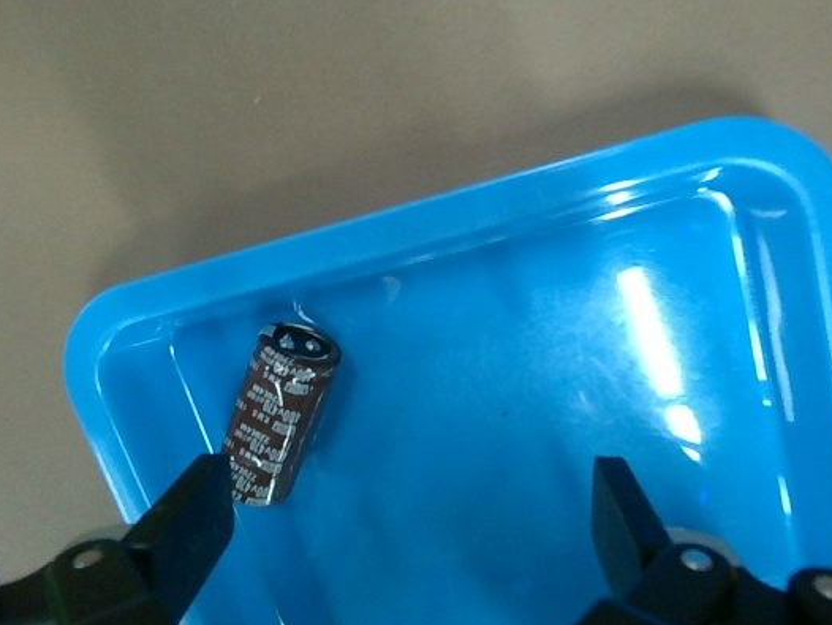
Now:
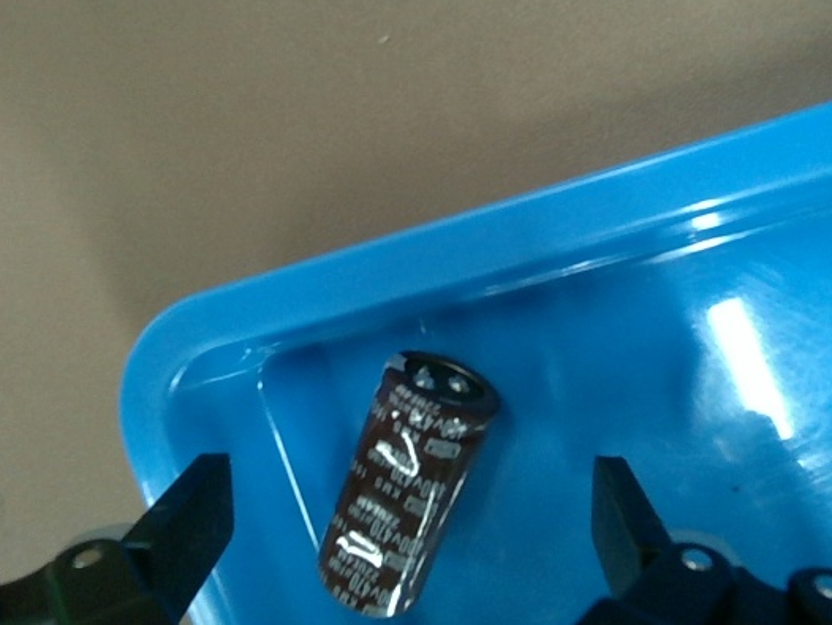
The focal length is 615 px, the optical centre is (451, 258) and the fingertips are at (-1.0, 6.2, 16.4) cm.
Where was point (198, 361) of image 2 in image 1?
[123, 331]
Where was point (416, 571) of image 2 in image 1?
[285, 473]
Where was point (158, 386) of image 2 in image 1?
[93, 350]
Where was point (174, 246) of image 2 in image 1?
[101, 245]
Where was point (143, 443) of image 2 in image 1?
[83, 393]
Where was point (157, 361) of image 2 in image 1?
[92, 332]
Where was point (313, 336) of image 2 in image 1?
[209, 312]
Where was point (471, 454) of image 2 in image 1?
[321, 392]
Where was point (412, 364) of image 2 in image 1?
[279, 332]
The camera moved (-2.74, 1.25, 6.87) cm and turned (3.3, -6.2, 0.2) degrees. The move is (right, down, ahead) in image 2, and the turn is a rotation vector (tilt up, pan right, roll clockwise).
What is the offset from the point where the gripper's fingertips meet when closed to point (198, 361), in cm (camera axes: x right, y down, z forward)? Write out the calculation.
Same point in image 1: (123, 331)
Lens distortion: small
Corrected for the turn = (123, 331) rotated by (-3.3, 6.2, -0.2) degrees = (202, 364)
Disparity in x = 202 - 198 = 4 px, too small to triangulate
Depth ≈ 14.9 cm
Right of the camera = (x - centre x) × depth / focal length = (198 - 451) × 14.9 / 615 = -6.1 cm
Down from the camera = (y - centre y) × depth / focal length = (361 - 258) × 14.9 / 615 = 2.5 cm
Offset = (right, down, depth) - fingertips = (-6.1, 2.5, 14.9) - (-1.0, 6.2, 16.4) = (-5.1, -3.7, -1.5) cm
If I closed now, would that point be between the fingertips? no
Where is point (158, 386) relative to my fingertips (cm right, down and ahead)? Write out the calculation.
Same point in image 1: (93, 350)
Lens distortion: small, but the parallax is too slight for a reliable depth
Depth ≈ 15.0 cm
Right of the camera = (x - centre x) × depth / focal length = (158 - 451) × 15.0 / 615 = -7.1 cm
Down from the camera = (y - centre y) × depth / focal length = (386 - 258) × 15.0 / 615 = 3.1 cm
Offset = (right, down, depth) - fingertips = (-7.1, 3.1, 15.0) - (-1.0, 6.2, 16.4) = (-6.1, -3.1, -1.4) cm
If I closed now, would that point be between the fingertips? no
